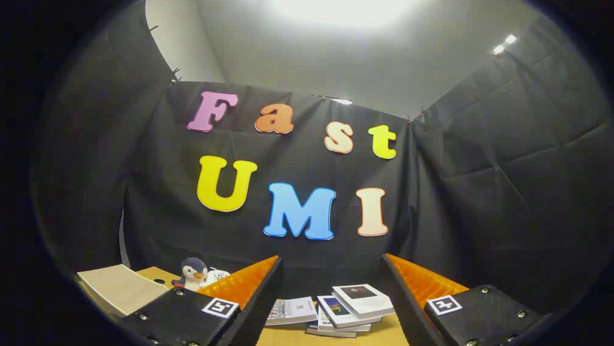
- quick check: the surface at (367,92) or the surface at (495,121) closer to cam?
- The surface at (495,121), it seems.
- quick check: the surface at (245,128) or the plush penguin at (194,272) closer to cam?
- The plush penguin at (194,272), it seems.
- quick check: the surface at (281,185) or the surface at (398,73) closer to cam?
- The surface at (281,185), it seems.
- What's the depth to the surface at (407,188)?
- I'd estimate 104.3cm.
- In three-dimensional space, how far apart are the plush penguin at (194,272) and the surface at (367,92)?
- It comes to 265.8cm.
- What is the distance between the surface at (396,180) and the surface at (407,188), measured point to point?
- Straight line: 8.7cm.
